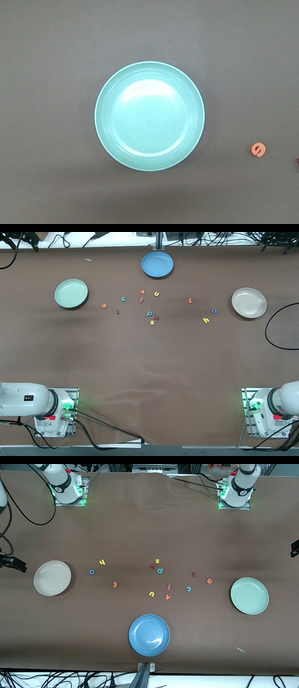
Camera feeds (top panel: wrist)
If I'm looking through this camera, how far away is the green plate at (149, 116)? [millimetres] Roughly 542 millimetres.
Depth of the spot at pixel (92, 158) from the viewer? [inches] Roughly 21.5 inches from the viewpoint.
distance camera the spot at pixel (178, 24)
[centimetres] 54.4 centimetres or so.
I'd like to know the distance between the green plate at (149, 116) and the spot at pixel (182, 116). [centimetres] Estimated: 5.9 centimetres.
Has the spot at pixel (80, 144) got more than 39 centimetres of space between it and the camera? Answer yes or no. Yes.
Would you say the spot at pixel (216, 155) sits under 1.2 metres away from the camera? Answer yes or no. Yes.
